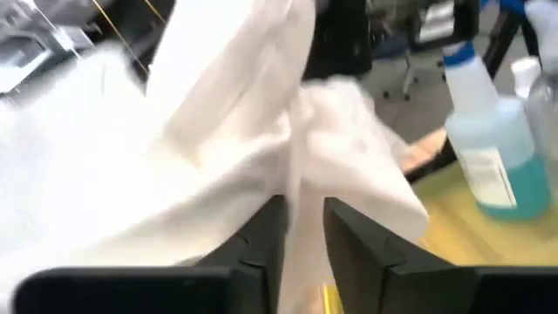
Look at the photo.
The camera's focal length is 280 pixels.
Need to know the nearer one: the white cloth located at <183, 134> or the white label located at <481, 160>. white cloth
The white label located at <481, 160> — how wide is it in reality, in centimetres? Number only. 5.1
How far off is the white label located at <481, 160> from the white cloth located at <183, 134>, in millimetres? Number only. 381
